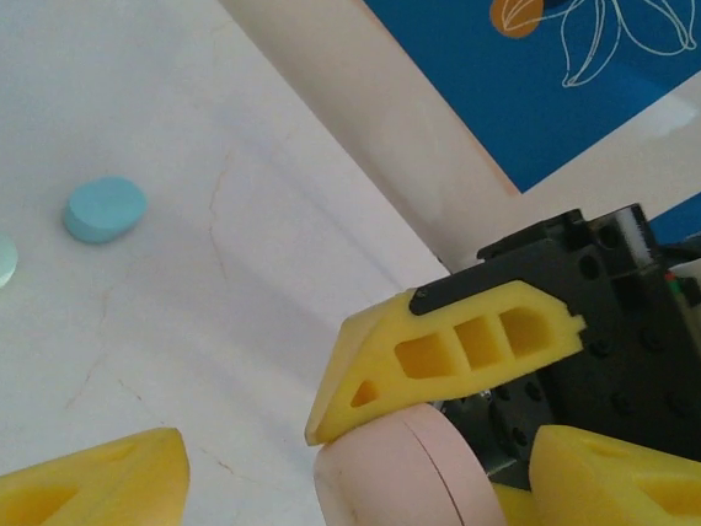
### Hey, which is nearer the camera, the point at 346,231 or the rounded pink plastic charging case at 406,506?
rounded pink plastic charging case at 406,506

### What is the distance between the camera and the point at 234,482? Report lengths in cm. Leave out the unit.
33.2

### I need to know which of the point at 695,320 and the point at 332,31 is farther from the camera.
point at 332,31

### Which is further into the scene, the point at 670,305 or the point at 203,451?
point at 203,451

